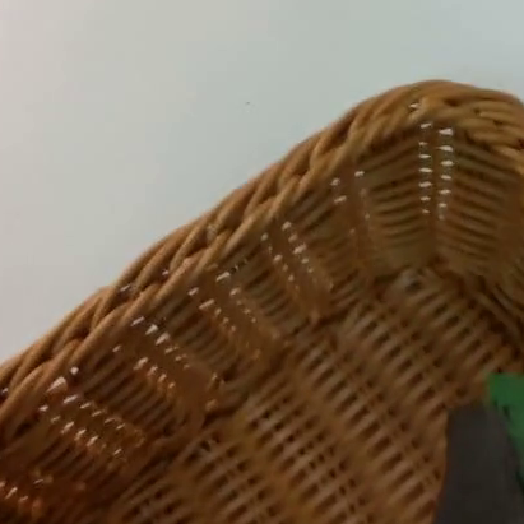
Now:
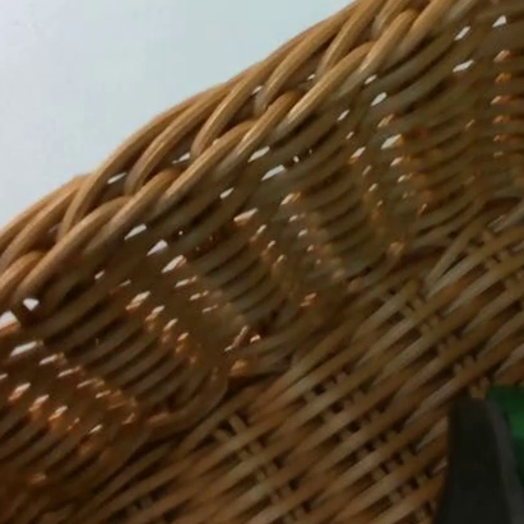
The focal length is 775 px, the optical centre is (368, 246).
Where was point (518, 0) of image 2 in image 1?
[367, 162]
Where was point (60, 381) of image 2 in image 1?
[93, 419]
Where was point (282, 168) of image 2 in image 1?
[228, 273]
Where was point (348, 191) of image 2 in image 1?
[275, 282]
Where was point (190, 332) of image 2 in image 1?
[176, 382]
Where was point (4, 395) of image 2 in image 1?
[58, 430]
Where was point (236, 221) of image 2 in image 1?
[201, 308]
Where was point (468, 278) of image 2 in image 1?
[365, 332]
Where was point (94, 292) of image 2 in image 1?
[114, 360]
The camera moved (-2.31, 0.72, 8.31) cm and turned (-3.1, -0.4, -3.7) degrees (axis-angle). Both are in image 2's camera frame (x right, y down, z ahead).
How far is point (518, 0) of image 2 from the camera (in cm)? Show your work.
In image 1: (367, 162)
Lens distortion: small
Without the rotation = (367, 162) rotated by (3.1, 0.4, 3.7) degrees = (379, 120)
Disparity in x = 379 - 518 = -139 px
Pixels from centre = 379 - 368 = 11 px
Depth = (focal length · move right - pixels from centre · move ahead) / disparity = (775 · (-2.31) - 11 · 8.31) / (-139) = (-1790.25 - 91.41) / (-139) = -1881.66 / (-139) = 13.5 cm
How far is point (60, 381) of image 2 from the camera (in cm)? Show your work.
In image 1: (93, 419)
Lens distortion: small
Without the rotation = (93, 419) rotated by (3.1, 0.4, 3.7) degrees = (93, 357)
Disparity in x = 93 - 60 = 33 px
Pixels from centre = 93 - 368 = -275 px
Depth = (focal length · move right - pixels from centre · move ahead) / disparity = (775 · (-2.31) - (-275) · 8.31) / 33 = (-1790.25 - (-2285.25)) / 33 = 495 / 33 = 15.0 cm
